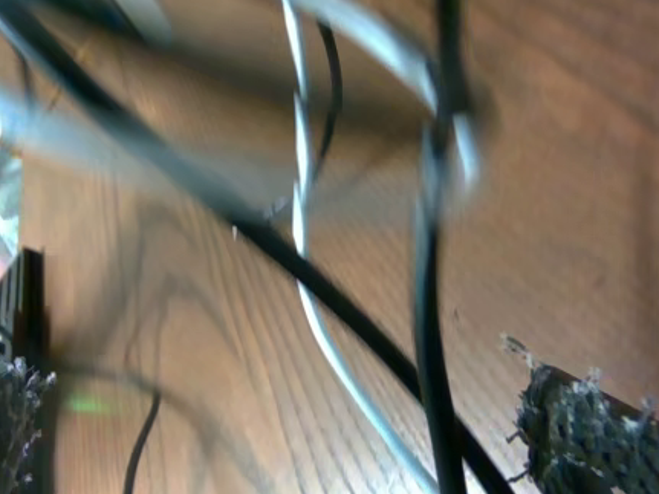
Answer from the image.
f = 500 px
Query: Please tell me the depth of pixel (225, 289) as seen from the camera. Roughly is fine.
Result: Around 29 cm
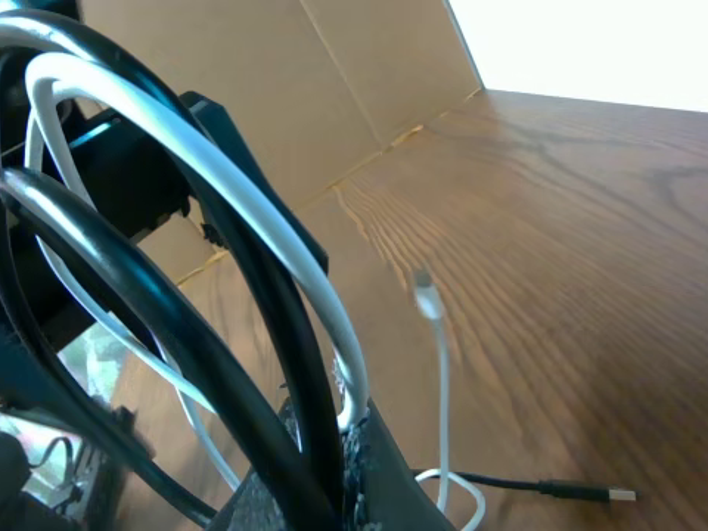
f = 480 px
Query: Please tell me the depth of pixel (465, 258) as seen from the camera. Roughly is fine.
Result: Around 52 cm
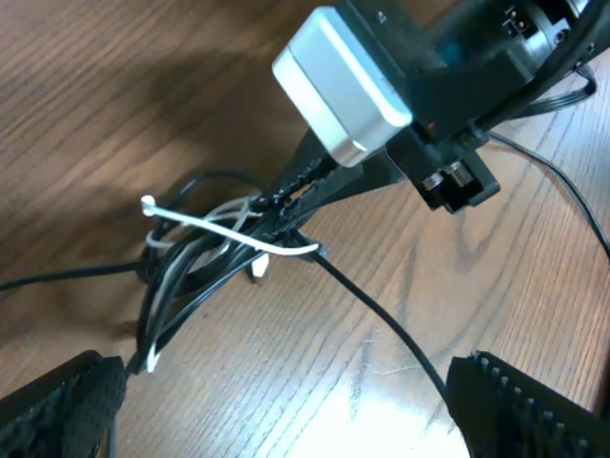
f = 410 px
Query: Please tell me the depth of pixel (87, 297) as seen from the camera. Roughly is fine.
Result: Around 24 cm
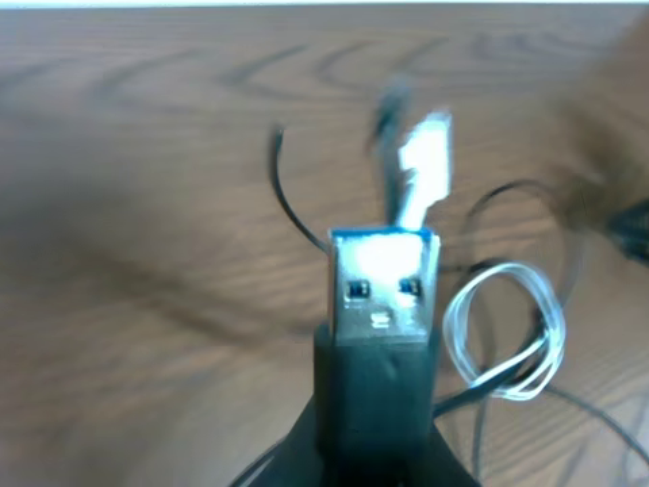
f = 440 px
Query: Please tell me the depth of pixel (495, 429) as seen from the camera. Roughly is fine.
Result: Around 35 cm
